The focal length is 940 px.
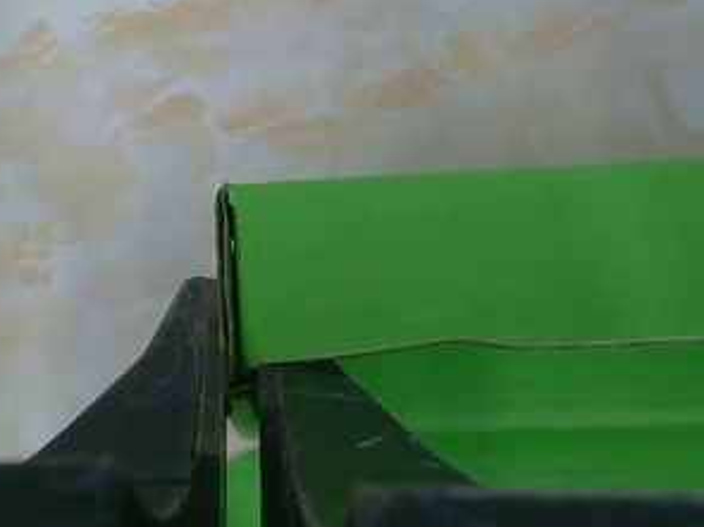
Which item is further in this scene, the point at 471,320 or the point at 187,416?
the point at 471,320

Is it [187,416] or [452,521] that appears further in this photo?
[187,416]

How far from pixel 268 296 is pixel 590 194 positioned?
0.042 meters

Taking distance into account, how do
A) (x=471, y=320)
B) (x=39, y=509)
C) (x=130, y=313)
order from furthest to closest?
1. (x=130, y=313)
2. (x=471, y=320)
3. (x=39, y=509)

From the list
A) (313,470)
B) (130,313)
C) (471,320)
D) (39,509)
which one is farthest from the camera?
(130,313)

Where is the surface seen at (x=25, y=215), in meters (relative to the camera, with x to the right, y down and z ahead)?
(-0.068, -0.010, 0.188)

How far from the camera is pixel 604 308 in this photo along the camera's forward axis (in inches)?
4.54

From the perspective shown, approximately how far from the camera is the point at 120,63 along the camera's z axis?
0.196 meters

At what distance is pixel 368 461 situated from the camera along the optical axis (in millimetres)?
81

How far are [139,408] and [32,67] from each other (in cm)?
12.6

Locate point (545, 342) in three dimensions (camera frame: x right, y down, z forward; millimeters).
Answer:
(22, 9, 114)

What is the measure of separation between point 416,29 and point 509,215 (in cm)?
9.7

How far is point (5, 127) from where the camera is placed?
191mm

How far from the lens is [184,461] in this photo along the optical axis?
8.0 cm

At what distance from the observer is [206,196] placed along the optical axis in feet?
0.630

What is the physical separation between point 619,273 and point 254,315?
0.044 meters

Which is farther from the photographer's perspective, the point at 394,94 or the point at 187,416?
the point at 394,94

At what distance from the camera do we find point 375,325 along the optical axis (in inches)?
4.39

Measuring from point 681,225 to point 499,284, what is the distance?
0.078 ft

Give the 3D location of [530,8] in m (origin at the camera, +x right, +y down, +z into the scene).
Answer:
(0.039, -0.056, 0.205)

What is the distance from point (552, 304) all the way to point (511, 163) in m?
0.088

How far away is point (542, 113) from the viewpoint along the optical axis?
201mm

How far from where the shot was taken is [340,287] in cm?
11.2
